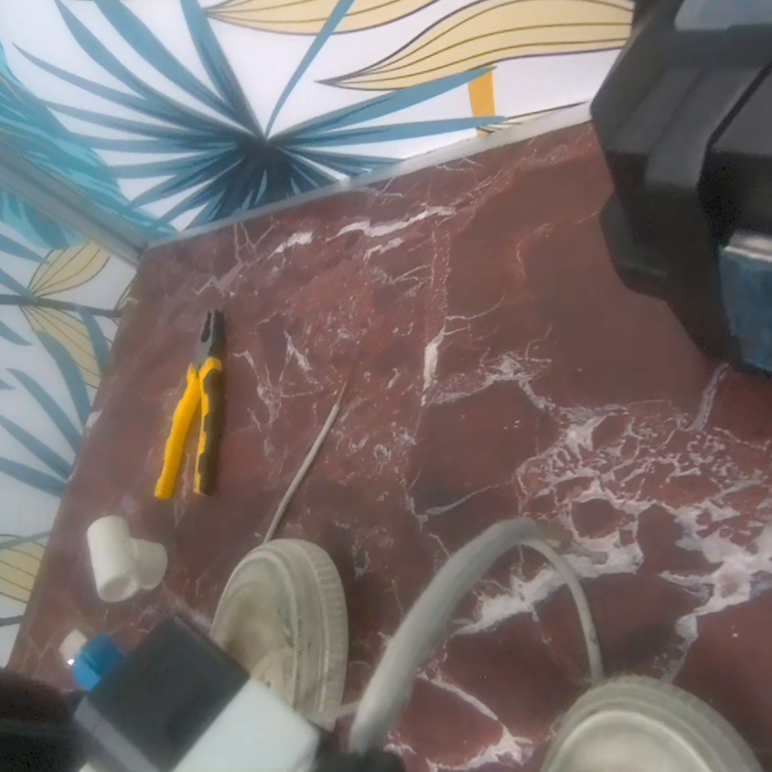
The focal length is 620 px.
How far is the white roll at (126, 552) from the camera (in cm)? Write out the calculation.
True span ≈ 6.4 cm
Endpoints: (118, 516), (136, 593)
Span in the image = √((136 - 118)² + (593 - 516)²) = 79 px
Distance from the camera = focal length · true span / span in the image = 620 · 6.4 / 79 = 50.2 cm
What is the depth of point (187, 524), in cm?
54.5
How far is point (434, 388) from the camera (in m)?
0.425
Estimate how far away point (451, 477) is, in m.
0.395
